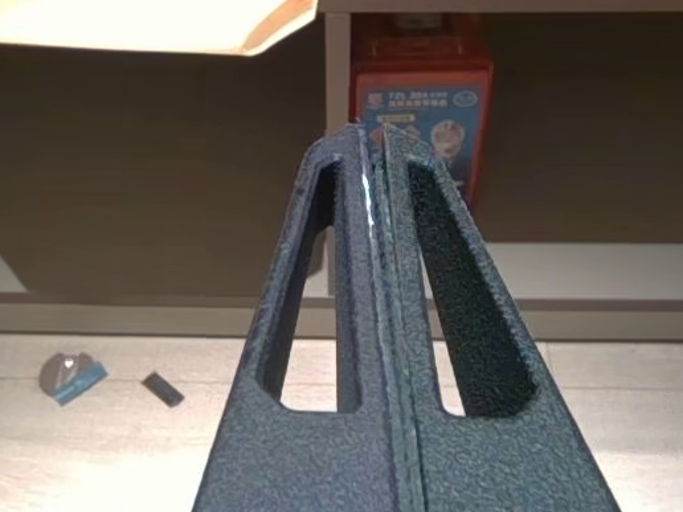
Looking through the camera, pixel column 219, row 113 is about 40 inches away.
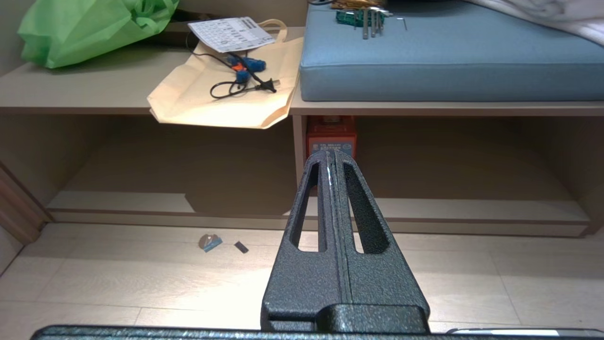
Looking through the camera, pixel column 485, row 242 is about 34 inches away.
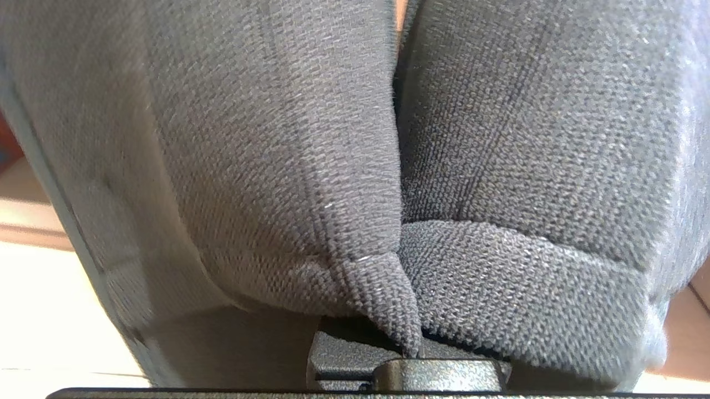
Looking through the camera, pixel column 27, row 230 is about 32 inches away.
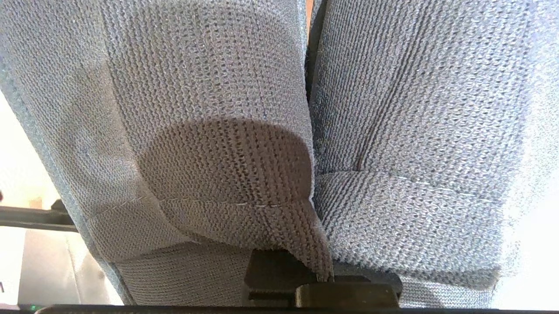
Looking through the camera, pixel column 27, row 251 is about 12 inches away.
